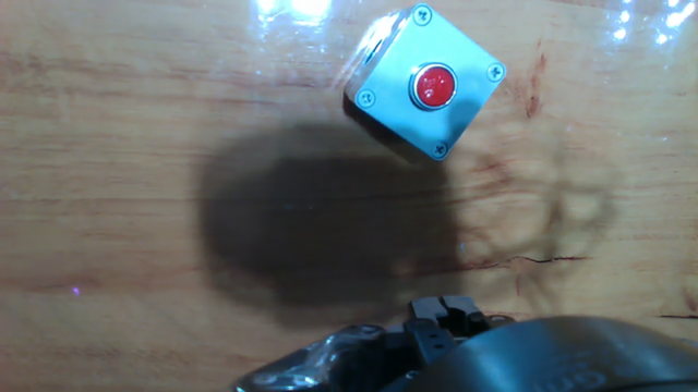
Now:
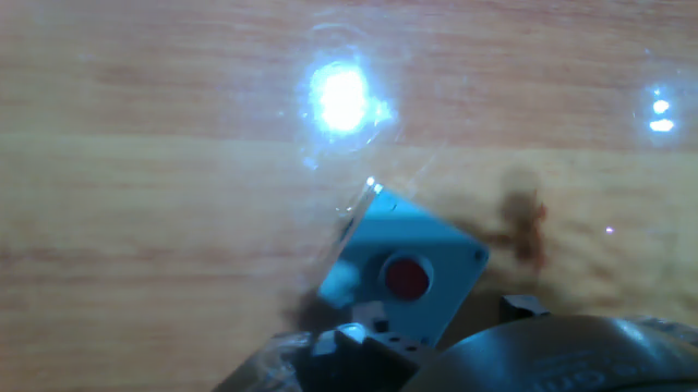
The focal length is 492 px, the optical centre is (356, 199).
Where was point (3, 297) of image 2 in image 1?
[35, 105]
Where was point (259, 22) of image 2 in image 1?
out of view
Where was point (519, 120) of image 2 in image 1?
out of view
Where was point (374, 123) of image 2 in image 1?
out of view
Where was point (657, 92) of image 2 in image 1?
out of view
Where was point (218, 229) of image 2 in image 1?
[248, 53]
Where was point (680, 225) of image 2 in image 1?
[653, 84]
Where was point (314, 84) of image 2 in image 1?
out of view
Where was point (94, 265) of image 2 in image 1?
[127, 79]
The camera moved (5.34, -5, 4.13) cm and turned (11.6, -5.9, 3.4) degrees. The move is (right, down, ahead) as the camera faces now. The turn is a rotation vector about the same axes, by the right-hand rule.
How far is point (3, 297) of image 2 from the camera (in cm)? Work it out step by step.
Match in image 1: (35, 105)
Lens distortion: small
With the camera's turn undone = (35, 105) rotated by (-11.6, 5.9, -3.4) degrees = (105, 225)
Parallax in x = 105 - 3 = 102 px
Pixels from centre = 105 - 356 = -251 px
Depth = (focal length · move right - pixels from centre · move ahead) / parallax = (492 · 5.34 - (-251) · 4.13) / 102 = (2627.28 - (-1036.63)) / 102 = 3663.91 / 102 = 35.9 cm
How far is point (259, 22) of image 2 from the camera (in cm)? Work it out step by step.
Match in image 1: out of view, so can't triangulate
Estimated depth ≈ 34.4 cm
